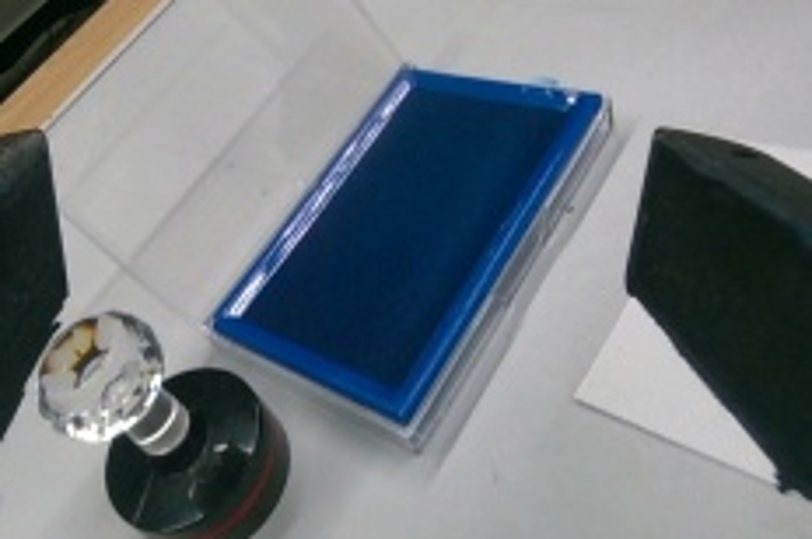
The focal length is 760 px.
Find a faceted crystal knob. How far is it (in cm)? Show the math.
Location: (103, 397)
Endpoints: (113, 313), (113, 435)
Apparent span = 435 − 313 = 122 px
Real span ≈ 3.1 cm
Depth = focal length × real span / apparent span = 760 × 3.1 / 122 = 19.3 cm
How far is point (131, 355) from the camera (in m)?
0.193
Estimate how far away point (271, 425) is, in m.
0.228
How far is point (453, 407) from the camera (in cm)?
22.3
